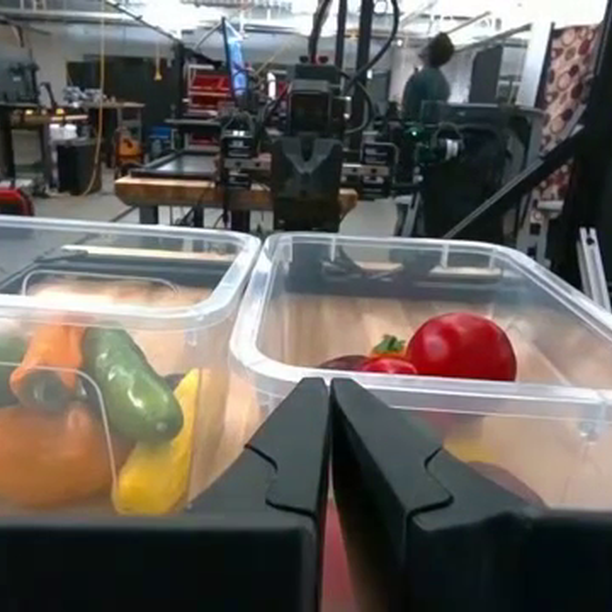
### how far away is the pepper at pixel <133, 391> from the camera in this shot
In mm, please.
approximately 272 millimeters

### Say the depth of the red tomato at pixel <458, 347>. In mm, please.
approximately 325 millimeters

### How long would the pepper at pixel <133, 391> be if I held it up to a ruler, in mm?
approximately 68 millimeters

